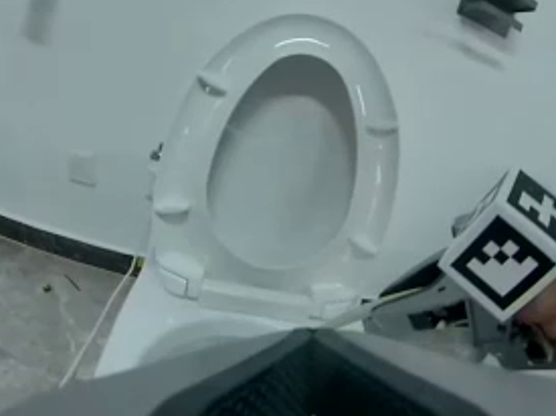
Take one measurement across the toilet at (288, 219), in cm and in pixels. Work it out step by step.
Physical span ≈ 35.5 cm
Opposite edges: (154, 180), (379, 246)
Span in pixels = √((379 - 154)² + (246 - 180)²) = 234 px
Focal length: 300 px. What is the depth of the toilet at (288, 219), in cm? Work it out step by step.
Distance = focal length × physical span / span in pixels = 300 × 35.5 / 234 = 45.5 cm
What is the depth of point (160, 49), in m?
0.675
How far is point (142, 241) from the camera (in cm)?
86.2
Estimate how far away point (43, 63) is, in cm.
64.5
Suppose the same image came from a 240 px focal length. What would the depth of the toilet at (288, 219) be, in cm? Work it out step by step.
Distance = focal length × physical span / span in pixels = 240 × 35.5 / 234 = 36.4 cm
